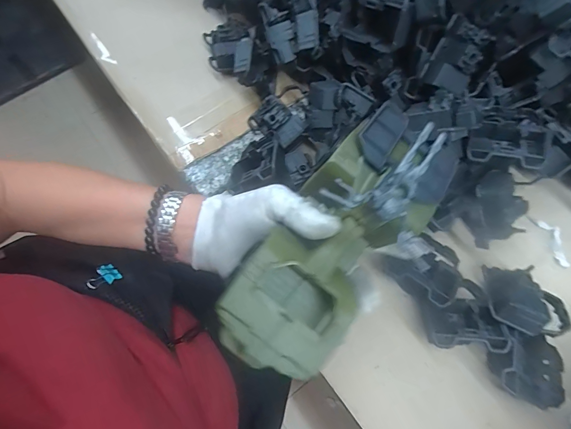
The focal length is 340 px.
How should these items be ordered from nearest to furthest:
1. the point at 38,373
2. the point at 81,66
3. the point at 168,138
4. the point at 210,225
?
the point at 38,373, the point at 210,225, the point at 168,138, the point at 81,66

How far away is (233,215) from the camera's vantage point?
0.264 m

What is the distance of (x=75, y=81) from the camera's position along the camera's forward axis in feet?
4.047

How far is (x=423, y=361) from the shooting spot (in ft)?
1.139

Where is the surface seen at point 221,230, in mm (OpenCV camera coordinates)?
(-52, 13, 270)

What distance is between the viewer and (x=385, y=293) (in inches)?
14.19

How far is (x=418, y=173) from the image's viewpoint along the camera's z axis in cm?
20.4

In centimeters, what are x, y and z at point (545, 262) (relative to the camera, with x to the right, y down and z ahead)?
(28.3, 5.3, 38.6)

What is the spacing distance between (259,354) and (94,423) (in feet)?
0.374

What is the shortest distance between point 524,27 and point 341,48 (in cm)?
16.5

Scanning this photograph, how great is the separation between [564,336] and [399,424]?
19.5cm

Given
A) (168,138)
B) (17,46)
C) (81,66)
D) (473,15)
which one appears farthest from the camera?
(81,66)

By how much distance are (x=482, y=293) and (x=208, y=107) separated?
14.56 inches

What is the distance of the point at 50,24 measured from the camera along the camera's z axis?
1.071 meters

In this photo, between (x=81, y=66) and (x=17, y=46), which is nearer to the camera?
(x=17, y=46)

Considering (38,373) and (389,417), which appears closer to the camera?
(38,373)

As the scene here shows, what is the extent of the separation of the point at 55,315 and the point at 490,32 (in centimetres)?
44.1

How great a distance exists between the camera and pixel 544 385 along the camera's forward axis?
1.060ft

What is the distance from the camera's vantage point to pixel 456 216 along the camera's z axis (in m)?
0.361

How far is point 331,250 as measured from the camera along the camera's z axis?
227 mm

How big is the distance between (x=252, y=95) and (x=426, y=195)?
0.277m

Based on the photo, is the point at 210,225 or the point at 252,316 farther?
the point at 210,225

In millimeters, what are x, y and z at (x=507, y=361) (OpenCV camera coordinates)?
(195, 130, 311)
